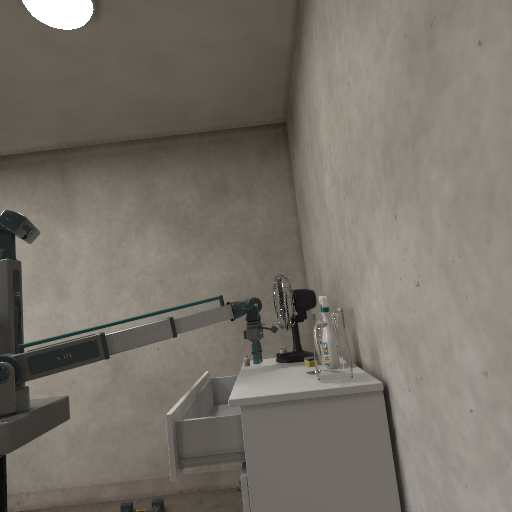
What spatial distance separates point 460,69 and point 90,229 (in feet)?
9.295

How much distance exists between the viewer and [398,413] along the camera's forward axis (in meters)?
1.045

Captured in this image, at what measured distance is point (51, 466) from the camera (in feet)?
8.919

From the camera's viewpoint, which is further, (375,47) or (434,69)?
(375,47)

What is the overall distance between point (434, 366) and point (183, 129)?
2628 millimetres

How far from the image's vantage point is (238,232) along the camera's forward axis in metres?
2.905

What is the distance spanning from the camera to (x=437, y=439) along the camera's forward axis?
0.805 meters

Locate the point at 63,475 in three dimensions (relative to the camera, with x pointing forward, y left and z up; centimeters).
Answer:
(270.9, 134.6, -153.5)

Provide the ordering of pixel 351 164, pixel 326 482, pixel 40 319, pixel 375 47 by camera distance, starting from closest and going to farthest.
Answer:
pixel 375 47 → pixel 326 482 → pixel 351 164 → pixel 40 319

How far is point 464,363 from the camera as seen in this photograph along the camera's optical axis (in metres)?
0.656

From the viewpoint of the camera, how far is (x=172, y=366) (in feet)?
9.147

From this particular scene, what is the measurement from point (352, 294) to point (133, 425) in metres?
2.083

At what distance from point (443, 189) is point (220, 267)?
2.298 m

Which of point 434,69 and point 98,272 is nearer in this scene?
point 434,69

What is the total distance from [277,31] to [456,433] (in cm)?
198.7

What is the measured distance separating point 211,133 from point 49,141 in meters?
1.206

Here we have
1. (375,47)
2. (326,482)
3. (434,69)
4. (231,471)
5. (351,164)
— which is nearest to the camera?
(434,69)

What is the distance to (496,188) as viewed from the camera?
51.6 centimetres

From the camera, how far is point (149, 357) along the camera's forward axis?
2.800 metres

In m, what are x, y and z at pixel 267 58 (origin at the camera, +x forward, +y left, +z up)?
(2.213, -0.066, 1.129)

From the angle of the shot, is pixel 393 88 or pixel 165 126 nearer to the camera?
pixel 393 88

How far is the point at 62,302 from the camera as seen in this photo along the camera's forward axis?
286.8 centimetres

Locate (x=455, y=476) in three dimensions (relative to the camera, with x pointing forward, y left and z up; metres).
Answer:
(0.740, -0.381, -0.421)
